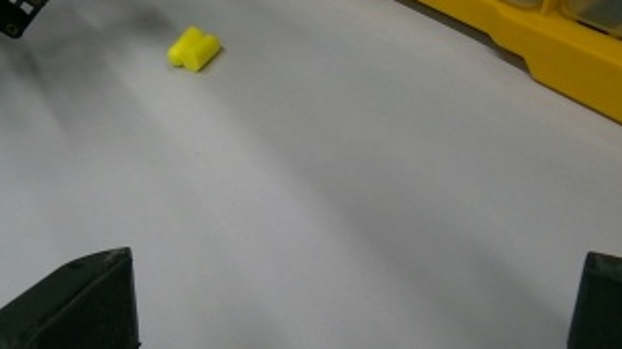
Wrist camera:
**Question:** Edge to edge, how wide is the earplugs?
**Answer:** 2.7 cm

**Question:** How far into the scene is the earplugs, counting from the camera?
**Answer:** 24.4 cm

